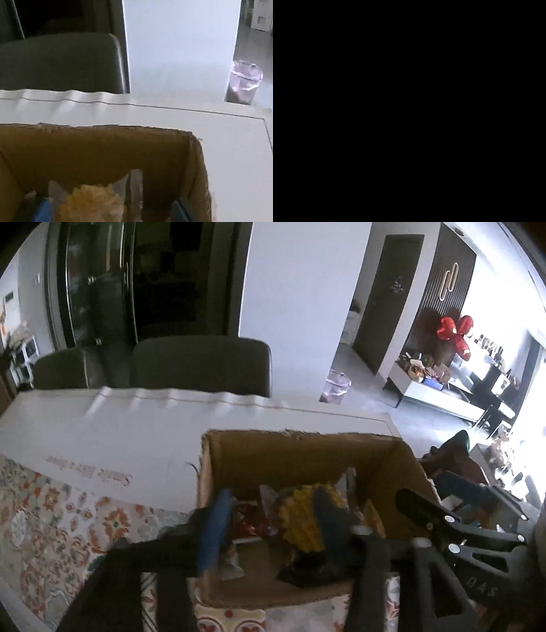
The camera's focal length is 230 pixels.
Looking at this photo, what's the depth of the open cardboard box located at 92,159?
22.6 cm
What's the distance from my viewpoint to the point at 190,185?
20.1 cm
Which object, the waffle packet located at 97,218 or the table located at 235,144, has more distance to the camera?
The table
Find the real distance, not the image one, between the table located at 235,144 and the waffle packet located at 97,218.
27.8 cm
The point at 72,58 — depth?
51.8 cm
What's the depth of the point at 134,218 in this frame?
21.8 cm
